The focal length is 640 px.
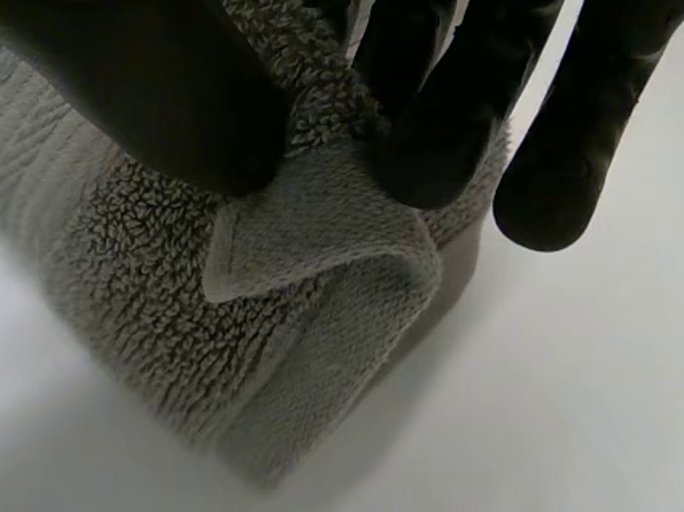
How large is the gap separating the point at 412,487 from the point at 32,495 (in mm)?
97

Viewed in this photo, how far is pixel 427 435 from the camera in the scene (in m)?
0.189

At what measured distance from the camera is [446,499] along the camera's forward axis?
7.14 inches

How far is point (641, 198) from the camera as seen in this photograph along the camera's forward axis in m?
0.298

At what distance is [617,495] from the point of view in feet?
0.684

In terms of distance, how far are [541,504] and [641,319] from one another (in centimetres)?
9.3

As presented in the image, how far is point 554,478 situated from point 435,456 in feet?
0.146

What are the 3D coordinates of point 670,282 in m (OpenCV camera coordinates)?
(0.137, 0.011, 0.264)

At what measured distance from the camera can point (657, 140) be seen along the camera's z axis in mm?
343

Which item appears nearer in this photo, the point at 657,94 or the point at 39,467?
the point at 39,467

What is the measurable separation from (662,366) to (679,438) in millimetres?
27

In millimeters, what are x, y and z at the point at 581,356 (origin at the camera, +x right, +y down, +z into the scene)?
(87, 36, 229)

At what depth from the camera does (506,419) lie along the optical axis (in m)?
0.203

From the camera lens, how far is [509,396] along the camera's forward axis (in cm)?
20.8

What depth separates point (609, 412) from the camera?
22.3 cm

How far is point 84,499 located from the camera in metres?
0.144

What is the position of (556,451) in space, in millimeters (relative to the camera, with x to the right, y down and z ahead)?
(70, 64, 207)

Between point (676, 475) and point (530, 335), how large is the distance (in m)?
0.071

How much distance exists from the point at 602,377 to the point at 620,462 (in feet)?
0.097
